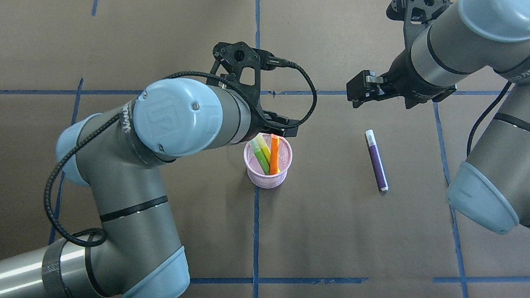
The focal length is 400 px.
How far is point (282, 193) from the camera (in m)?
0.819
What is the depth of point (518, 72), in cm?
39.3
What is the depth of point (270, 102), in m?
0.888
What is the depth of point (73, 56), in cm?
92.7
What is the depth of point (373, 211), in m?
0.804
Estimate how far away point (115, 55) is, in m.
0.930
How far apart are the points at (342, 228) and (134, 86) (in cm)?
55.1
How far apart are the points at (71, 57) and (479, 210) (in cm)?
89.1
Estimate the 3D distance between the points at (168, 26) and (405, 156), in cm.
62.8
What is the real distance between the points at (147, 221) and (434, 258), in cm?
58.9
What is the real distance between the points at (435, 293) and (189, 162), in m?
0.549
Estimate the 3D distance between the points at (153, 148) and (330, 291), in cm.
51.3
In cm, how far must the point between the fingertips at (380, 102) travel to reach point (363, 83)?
11.8
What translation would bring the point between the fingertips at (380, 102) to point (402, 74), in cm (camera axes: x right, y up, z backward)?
-1.6, 2.2, 15.3
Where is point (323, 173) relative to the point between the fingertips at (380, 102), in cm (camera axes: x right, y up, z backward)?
-7.1, -13.2, -16.8
